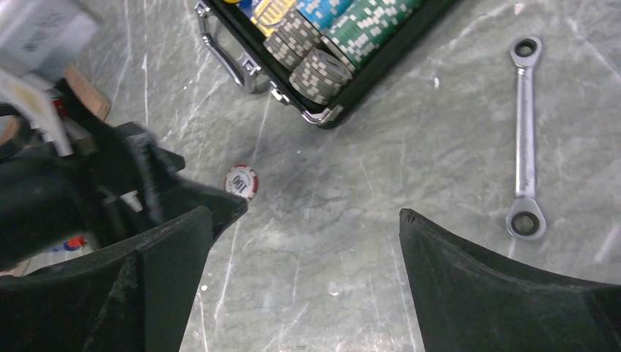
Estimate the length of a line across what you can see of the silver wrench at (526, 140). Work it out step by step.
Real span ≈ 13.8 cm
Endpoints: (526, 37), (526, 239)
Span in pixels = 239 - 37 = 202 px
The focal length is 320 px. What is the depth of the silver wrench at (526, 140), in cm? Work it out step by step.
Depth = focal length · real span / span in pixels = 320 · 13.8 / 202 = 21.9 cm
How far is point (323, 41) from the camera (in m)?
0.249
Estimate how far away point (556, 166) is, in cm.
20.7
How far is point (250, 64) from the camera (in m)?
0.292
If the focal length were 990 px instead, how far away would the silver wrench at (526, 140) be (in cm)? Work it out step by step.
Depth = focal length · real span / span in pixels = 990 · 13.8 / 202 = 67.6 cm
